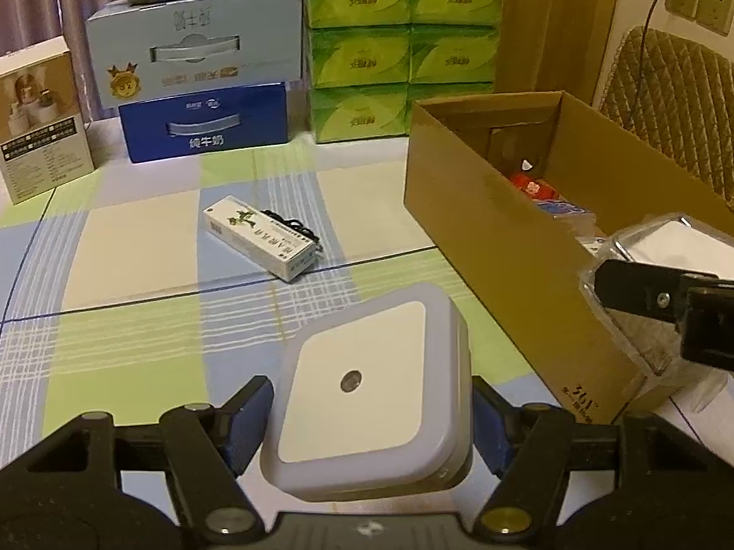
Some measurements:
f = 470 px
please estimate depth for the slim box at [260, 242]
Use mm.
Depth: 436 mm.

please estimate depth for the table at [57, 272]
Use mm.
Depth: 425 mm.

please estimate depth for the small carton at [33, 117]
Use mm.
Depth: 462 mm.

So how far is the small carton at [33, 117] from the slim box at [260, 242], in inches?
14.3 in

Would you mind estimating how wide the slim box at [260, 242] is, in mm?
That'd be about 46 mm.

